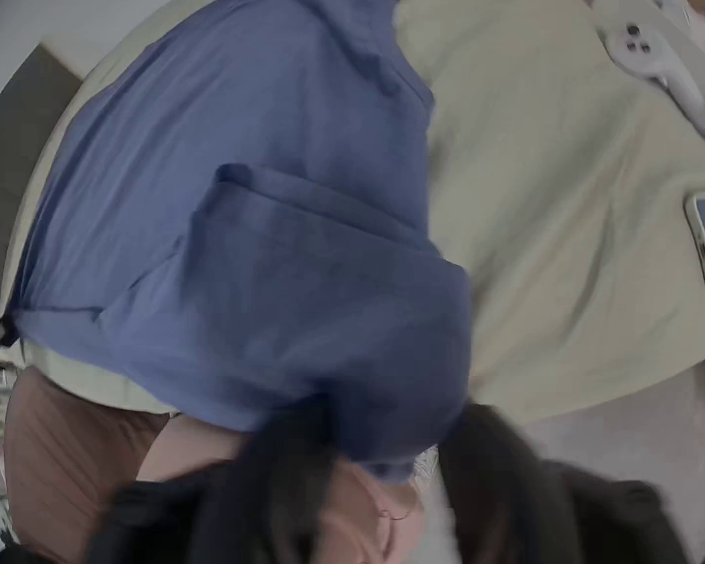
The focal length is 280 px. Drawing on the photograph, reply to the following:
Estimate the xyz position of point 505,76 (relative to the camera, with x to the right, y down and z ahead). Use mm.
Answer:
(91, -130, 126)

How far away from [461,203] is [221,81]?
19.9 centimetres

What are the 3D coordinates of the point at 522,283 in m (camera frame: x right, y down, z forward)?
(0.072, 0.001, 0.104)

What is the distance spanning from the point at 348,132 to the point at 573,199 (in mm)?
119

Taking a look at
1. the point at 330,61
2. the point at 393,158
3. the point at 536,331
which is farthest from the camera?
the point at 330,61

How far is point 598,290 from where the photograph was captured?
9.5 cm

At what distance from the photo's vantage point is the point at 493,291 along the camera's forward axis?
0.11m

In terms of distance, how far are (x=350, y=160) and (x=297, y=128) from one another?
41mm

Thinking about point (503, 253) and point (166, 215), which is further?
point (166, 215)

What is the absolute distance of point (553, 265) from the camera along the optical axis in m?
0.10

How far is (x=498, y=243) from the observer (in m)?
0.11

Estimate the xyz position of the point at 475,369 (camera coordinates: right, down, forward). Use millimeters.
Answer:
(50, 36, 104)

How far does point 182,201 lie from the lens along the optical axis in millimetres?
158

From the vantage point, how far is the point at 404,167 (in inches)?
4.77

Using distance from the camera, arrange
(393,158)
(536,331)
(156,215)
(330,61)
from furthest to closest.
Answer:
(156,215), (330,61), (393,158), (536,331)

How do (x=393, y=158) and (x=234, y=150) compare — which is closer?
(x=393, y=158)

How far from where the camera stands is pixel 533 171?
11.2 cm

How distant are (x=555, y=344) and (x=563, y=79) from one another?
17.8 cm

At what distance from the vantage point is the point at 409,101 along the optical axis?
0.13 meters

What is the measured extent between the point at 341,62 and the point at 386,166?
0.09 m

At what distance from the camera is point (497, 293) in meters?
0.11

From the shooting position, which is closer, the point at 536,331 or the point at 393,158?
the point at 536,331

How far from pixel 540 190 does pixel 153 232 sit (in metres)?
0.24
